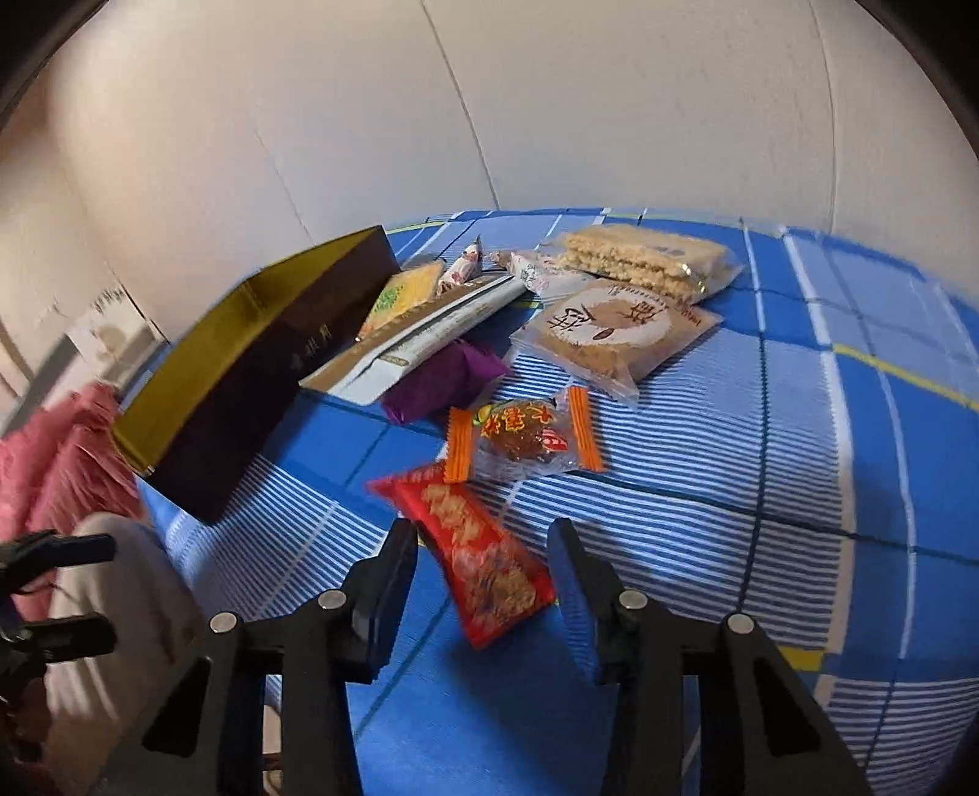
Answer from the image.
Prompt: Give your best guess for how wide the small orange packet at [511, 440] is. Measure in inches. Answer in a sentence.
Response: The real-world width of the small orange packet at [511, 440] is close to 1.2 inches.

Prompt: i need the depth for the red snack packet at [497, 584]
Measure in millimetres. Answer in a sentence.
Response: The depth of the red snack packet at [497, 584] is 109 millimetres.

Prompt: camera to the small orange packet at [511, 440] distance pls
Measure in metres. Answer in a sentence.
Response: The estimated depth of the small orange packet at [511, 440] from the camera is 0.142 metres.

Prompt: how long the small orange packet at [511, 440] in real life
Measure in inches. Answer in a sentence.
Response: At full length, the small orange packet at [511, 440] measures close to 2.3 inches.

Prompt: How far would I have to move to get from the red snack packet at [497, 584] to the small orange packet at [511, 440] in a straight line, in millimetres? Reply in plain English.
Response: Straight-line distance, the red snack packet at [497, 584] to the small orange packet at [511, 440]: 55 millimetres.

